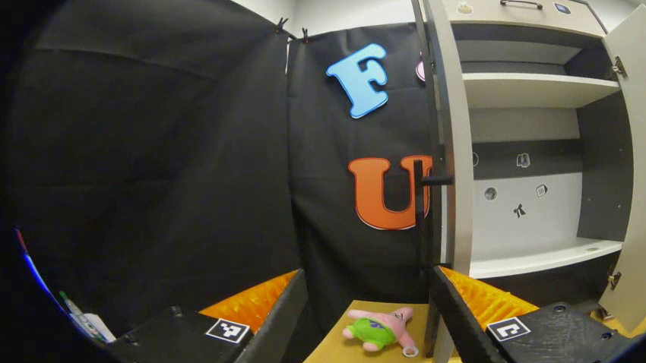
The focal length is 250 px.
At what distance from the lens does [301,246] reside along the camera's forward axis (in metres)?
0.98

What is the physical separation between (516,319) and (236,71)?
0.94 metres

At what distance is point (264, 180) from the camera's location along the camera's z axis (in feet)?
2.81

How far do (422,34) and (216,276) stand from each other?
89.8cm

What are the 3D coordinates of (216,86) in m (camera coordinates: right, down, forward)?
(-0.368, -0.339, 0.700)

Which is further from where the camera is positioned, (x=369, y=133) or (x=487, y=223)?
(x=369, y=133)

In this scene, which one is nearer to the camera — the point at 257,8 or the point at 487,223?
the point at 487,223

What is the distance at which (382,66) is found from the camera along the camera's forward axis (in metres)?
0.83

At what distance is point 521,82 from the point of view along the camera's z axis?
320 millimetres

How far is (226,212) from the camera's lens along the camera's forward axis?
72.8 centimetres

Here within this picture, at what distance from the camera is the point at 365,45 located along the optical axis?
852 mm

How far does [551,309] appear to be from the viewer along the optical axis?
5.1 centimetres

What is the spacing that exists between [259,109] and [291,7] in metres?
1.27

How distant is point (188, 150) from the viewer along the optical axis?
2.103 ft

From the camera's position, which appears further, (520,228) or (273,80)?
(273,80)

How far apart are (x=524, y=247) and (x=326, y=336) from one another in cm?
66.5

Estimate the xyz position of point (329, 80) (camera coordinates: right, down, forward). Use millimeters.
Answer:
(12, -465, 920)
